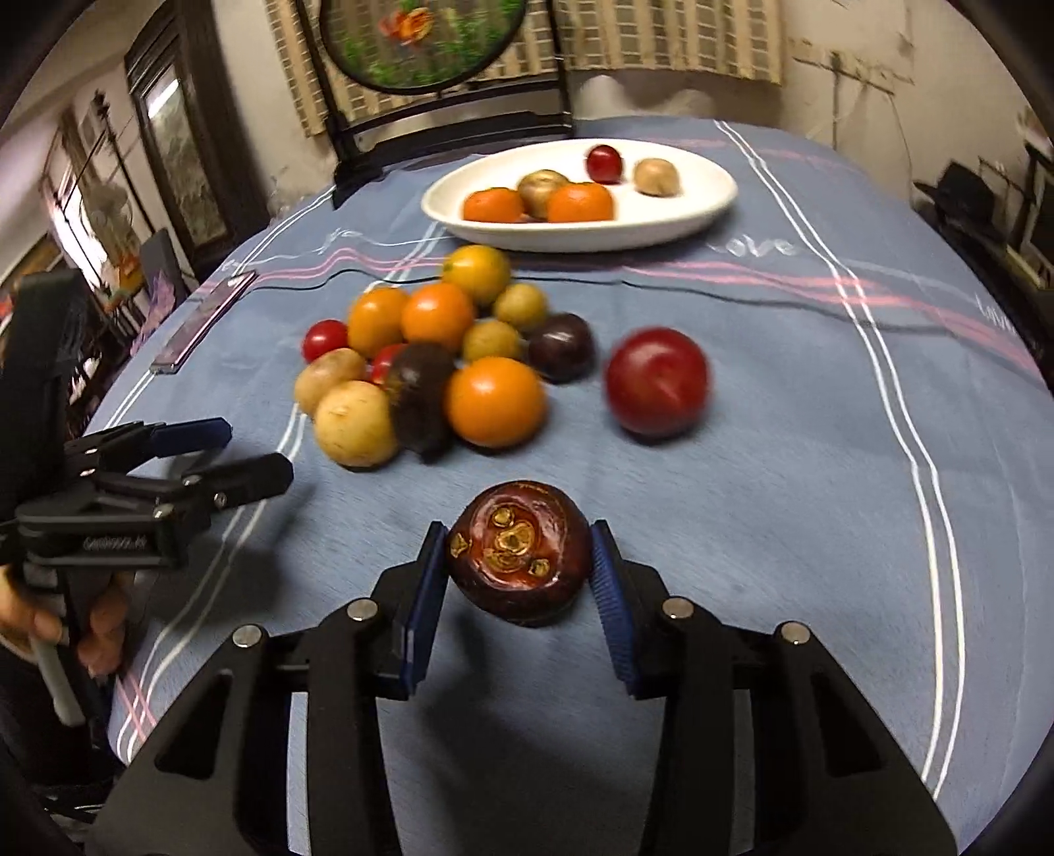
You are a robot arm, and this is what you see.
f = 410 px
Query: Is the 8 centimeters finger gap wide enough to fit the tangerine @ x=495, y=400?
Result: Yes.
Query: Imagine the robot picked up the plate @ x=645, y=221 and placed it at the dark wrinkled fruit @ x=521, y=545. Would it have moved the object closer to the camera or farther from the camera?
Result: closer
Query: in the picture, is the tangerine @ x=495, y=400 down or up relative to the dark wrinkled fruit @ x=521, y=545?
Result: up
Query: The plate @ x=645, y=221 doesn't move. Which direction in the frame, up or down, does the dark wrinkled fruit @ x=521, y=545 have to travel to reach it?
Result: up
